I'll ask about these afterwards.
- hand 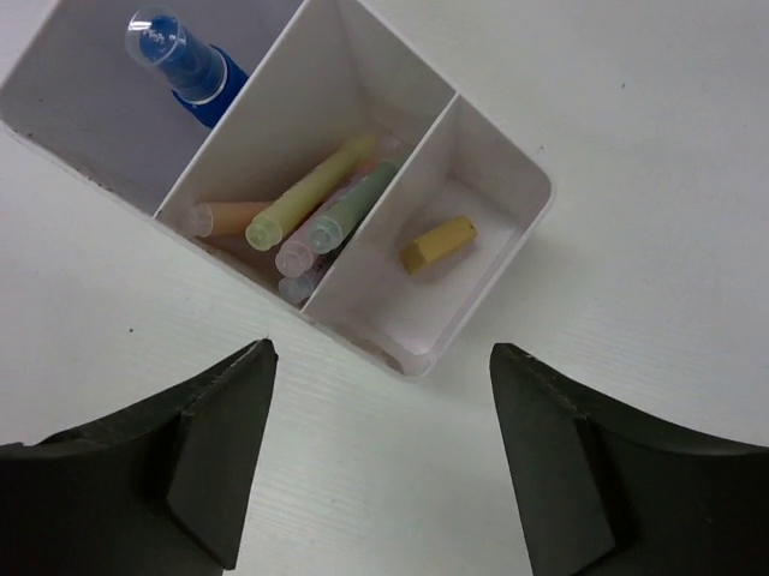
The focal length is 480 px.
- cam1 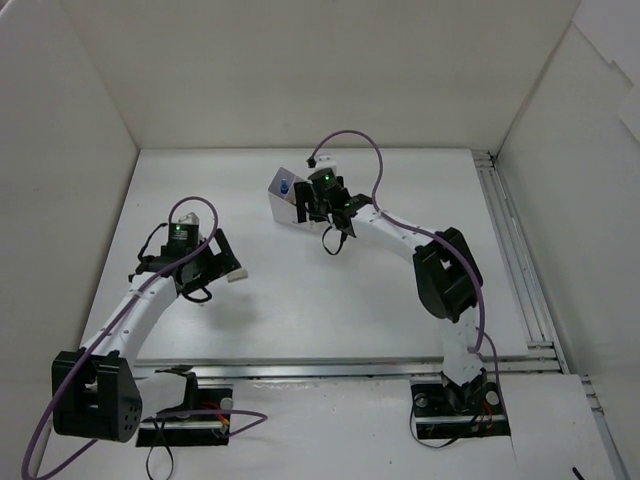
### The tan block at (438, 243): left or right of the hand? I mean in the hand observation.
right

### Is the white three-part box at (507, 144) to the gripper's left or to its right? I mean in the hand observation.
right

